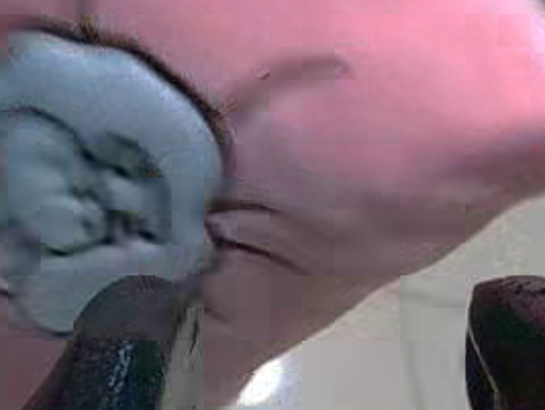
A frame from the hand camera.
The real-world distance between the spot at (397, 386) and the spot at (147, 66) is approximately 28.0 inches.
The real-world distance between the spot at (45, 202) and the spot at (201, 243) is approximately 1.7 inches.
The real-world distance between the spot at (507, 292) and the spot at (123, 176) is approximately 5.0 inches.
Between the spot at (201, 243) and the spot at (507, 292), the one that lies farther from the camera is the spot at (201, 243).
The photo places the spot at (123, 176) at a depth of 8.4 inches.
